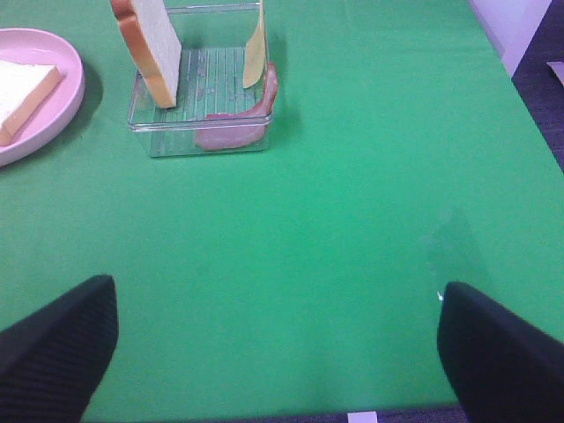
**Question:** What's the planar correction from the current tool axis to the bread slice located at (147, 31)? A rough figure will do.
**Answer:** 12 cm to the left; 7 cm up

**Question:** How far in front of the tool tip does the bread slice located at (147, 31) sit along the approach axis, ignoring sideways offset? A rough figure will do.
**Answer:** 34 cm

